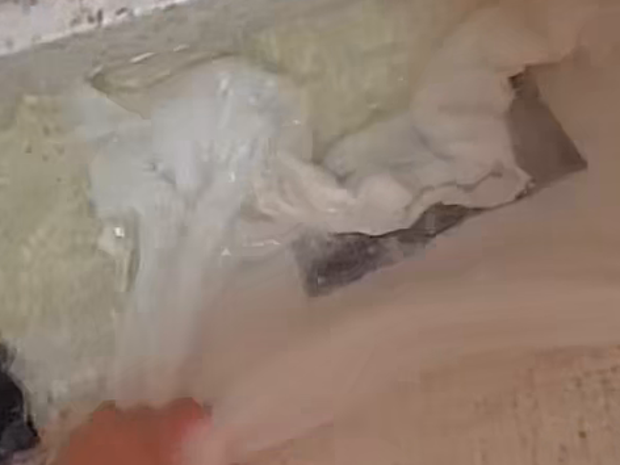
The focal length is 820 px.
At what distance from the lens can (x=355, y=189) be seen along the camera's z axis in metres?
0.558

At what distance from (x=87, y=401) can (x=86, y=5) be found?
0.936 ft

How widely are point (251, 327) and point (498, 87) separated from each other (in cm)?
23.0

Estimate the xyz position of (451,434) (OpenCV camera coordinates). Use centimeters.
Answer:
(8.7, 12.6, 51.5)

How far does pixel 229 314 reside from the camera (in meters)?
0.549

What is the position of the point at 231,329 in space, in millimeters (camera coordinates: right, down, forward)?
(-53, 65, 547)

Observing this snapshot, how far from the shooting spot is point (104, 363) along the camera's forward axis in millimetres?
575

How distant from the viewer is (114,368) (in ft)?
1.863

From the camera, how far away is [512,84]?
561 millimetres

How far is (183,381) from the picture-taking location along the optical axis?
0.540m

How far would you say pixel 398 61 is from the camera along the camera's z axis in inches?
22.97

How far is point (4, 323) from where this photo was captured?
608 millimetres

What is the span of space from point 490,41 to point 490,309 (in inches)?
7.18

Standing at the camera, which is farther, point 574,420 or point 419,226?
point 419,226

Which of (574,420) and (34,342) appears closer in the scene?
(574,420)

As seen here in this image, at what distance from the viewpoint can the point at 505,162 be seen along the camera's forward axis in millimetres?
558

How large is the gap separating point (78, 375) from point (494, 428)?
29.0 centimetres

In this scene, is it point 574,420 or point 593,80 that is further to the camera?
point 593,80

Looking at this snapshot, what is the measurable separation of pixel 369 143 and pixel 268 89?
0.270 ft

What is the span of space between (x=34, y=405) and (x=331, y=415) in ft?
0.723

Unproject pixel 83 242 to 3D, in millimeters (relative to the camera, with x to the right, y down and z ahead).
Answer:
(-171, 7, 603)
